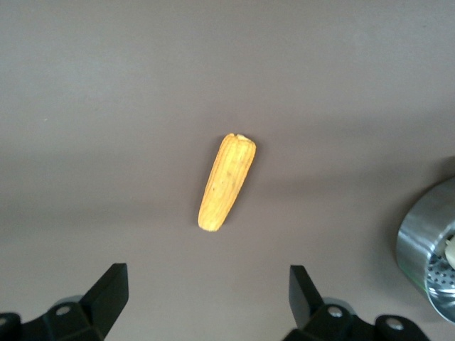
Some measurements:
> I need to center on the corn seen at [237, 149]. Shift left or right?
right
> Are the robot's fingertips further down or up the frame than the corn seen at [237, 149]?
down
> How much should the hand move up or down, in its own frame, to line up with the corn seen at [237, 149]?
6 centimetres up
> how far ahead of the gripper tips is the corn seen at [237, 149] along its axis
approx. 23 centimetres
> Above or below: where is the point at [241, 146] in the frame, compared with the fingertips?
above
